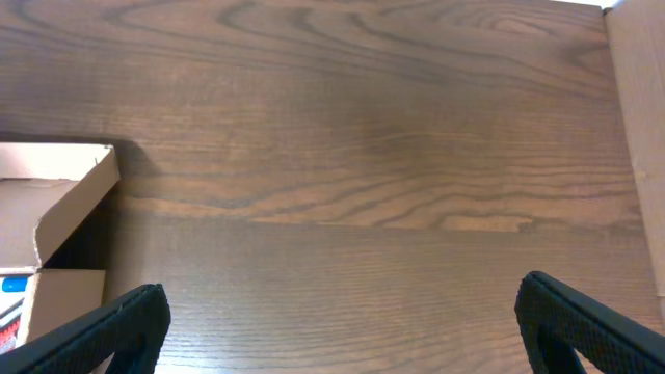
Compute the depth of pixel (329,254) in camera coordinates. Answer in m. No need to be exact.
0.38 metres
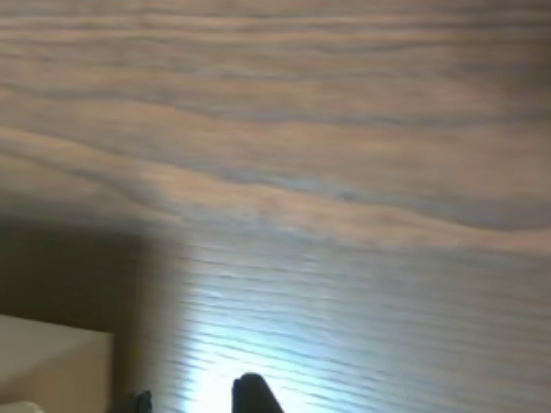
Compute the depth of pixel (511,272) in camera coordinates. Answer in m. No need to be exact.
0.22 metres
